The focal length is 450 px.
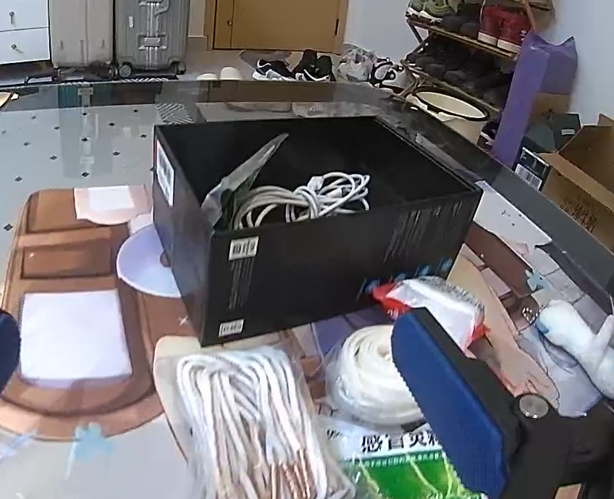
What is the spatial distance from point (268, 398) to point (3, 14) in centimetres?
206.0

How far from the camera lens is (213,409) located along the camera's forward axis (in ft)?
0.56

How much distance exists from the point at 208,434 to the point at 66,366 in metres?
0.09

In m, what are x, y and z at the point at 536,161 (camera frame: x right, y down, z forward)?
(0.814, -0.265, 1.389)

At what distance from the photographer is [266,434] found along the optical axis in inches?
6.69

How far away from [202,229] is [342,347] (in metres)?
0.09

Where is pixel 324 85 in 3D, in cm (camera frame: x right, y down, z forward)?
(3.2, -24.9, 65.6)

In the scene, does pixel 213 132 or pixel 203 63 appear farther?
pixel 203 63

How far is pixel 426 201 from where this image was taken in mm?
239

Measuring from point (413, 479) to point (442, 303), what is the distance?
0.09 m

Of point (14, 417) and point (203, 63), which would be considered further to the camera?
point (203, 63)

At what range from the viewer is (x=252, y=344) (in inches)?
9.19

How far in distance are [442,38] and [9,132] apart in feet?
6.58

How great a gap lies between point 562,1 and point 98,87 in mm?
1720

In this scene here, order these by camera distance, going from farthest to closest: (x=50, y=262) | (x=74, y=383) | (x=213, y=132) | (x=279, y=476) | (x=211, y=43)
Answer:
(x=211, y=43) → (x=213, y=132) → (x=50, y=262) → (x=74, y=383) → (x=279, y=476)

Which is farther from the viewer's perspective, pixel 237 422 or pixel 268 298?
pixel 268 298

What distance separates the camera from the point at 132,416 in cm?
18.2

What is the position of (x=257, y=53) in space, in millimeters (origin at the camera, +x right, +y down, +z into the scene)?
(-270, -1176, 2488)

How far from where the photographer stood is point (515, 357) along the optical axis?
0.26 metres

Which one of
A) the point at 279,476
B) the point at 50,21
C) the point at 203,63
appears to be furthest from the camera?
the point at 203,63

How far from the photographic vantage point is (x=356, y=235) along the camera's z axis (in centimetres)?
22.4

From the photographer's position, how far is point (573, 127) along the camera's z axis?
1374 millimetres

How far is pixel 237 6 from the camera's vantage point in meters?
2.31
